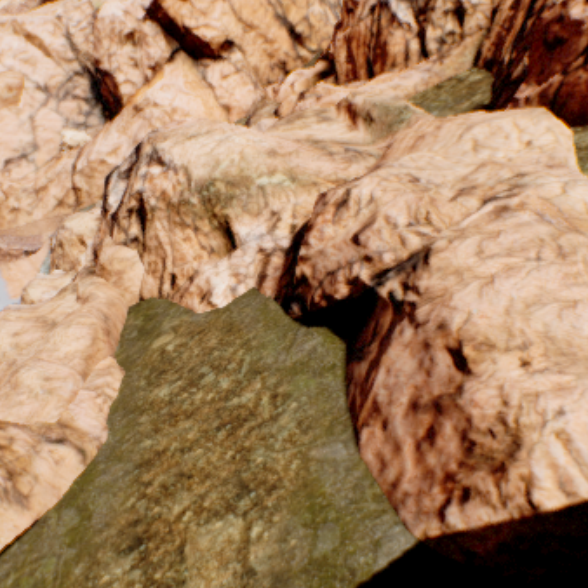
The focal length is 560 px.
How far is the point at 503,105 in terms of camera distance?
1183 inches

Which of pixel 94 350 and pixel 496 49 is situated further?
pixel 496 49

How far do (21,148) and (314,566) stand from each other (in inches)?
2427

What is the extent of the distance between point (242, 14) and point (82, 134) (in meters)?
21.7

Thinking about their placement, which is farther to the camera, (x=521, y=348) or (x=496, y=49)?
(x=496, y=49)

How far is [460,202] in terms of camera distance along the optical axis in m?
17.1

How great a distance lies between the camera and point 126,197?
1097 inches

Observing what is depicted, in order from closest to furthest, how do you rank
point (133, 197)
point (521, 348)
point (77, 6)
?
point (521, 348) < point (133, 197) < point (77, 6)

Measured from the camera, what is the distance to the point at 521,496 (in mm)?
9984

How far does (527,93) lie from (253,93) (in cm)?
3706

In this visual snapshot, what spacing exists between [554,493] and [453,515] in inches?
74.7

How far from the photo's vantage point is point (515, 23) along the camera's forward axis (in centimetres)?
3516

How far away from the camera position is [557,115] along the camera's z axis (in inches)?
917

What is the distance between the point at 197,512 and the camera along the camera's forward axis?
45.5 feet

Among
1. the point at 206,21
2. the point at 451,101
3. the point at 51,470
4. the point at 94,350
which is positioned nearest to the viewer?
the point at 51,470

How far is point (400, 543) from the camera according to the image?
37.3ft

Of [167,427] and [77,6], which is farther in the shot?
[77,6]

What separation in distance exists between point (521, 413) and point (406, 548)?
345 centimetres

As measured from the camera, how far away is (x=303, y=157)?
27370 mm

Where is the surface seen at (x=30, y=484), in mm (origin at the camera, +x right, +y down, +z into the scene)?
(-7808, 5650, 15362)

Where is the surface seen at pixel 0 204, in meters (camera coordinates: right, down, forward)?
(-30.12, -9.19, 53.87)

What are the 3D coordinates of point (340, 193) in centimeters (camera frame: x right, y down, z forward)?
(142, -330, 1906)

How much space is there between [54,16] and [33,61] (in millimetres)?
5565
